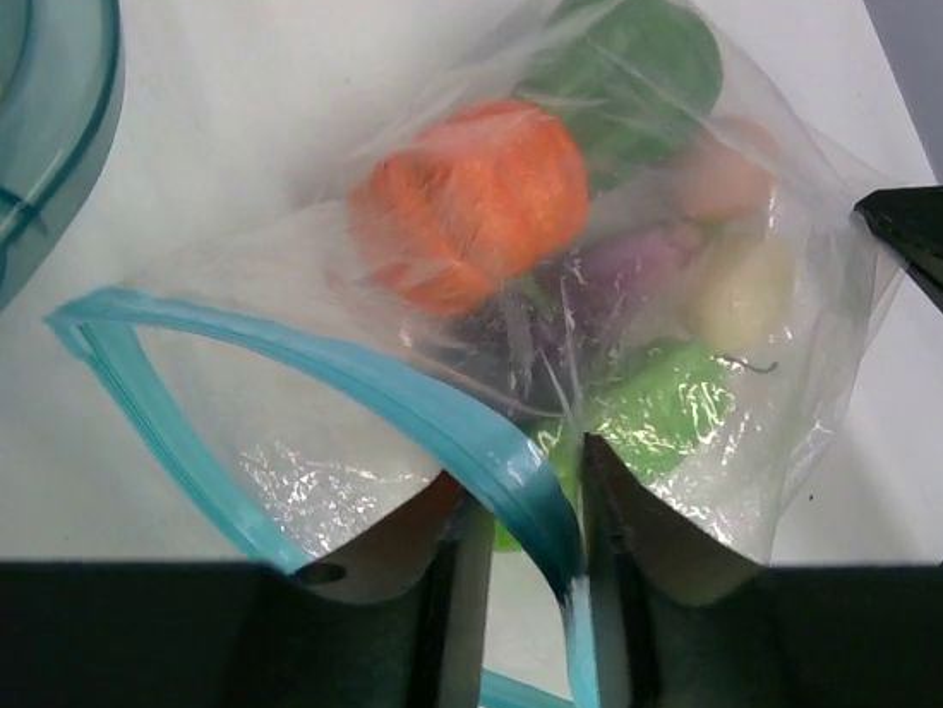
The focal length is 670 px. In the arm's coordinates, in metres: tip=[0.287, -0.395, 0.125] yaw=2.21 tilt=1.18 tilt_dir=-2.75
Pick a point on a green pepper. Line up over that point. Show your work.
Green pepper: pixel (630, 78)
Where the gripper would land: (391, 481)
Error right in the picture ≈ 0.080 m
Error up in the picture ≈ 0.173 m
Picture right, in the arm's axes = (cos(yaw), sin(yaw)) = (cos(2.21), sin(2.21)) = (-0.597, 0.803)
Picture up, in the arm's axes = (-sin(yaw), cos(yaw)) = (-0.803, -0.597)
Move = error right × picture right + error up × picture up = 0.080 × (-0.597, 0.803) + 0.173 × (-0.803, -0.597) = (-0.187, -0.039) m
Goal = tip + move = (0.287, -0.395) + (-0.187, -0.039) = (0.100, -0.434) m
Distance to move = √((-0.187)² + (-0.039)²) = 0.191 m
Lined up already (within 0.02 m)? 0.191 ≥ 0.02, so no
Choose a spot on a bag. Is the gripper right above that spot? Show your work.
Bag: pixel (371, 323)
Where the gripper would land: (391, 481)
Error right in the picture ≈ -0.014 m
Error up in the picture ≈ 0.054 m
Picture right, in the arm's axes = (cos(yaw), sin(yaw)) = (cos(2.21), sin(2.21)) = (-0.597, 0.803)
Picture up, in the arm's axes = (-sin(yaw), cos(yaw)) = (-0.803, -0.597)
Move = error right × picture right + error up × picture up = -0.014 × (-0.597, 0.803) + 0.054 × (-0.803, -0.597) = (-0.035, -0.043) m
Goal = tip + move = (0.287, -0.395) + (-0.035, -0.043) = (0.252, -0.438) m
Distance to move = √((-0.035)² + (-0.043)²) = 0.055 m
Lined up (within 0.02 m)? 0.055 ≥ 0.02, so no
